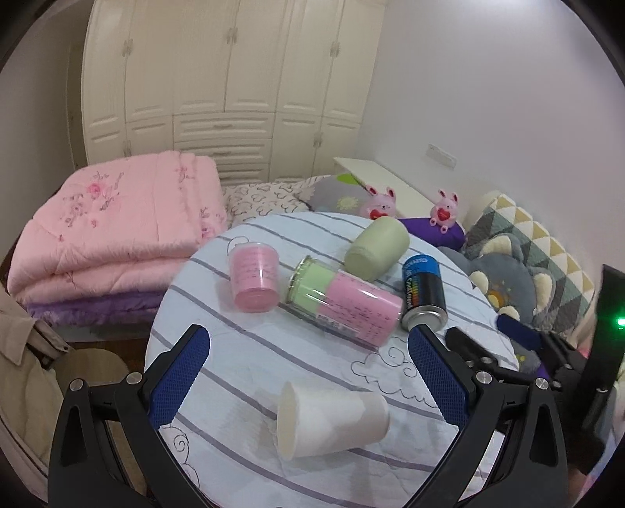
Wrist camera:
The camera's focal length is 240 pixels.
Query: By the rule that equal-sized things look smaller with distance, which of two equal-sized objects at these positions would seem largest, the white paper cup at (317, 422) or the pink cup at (252, 262)?
Result: the white paper cup
Query: Would the pale green cup at (378, 247) take up less of the picture if it were relocated to the white paper cup at (317, 422)'s position?
Result: no
Query: After swapping the pale green cup at (378, 247) with the pink cup at (252, 262), is the pale green cup at (378, 247) on the right or left side of the pink cup at (252, 262), as seen by the camera?
Result: left
Query: From the camera's view, the space between the pale green cup at (378, 247) and the pink cup at (252, 262) lies on which side of the pale green cup at (378, 247), right or left?
Result: left
Query: If the photo is trimmed a little at a time from the bottom, which of the pale green cup at (378, 247) or the white paper cup at (317, 422) gets cut off first?
Result: the white paper cup
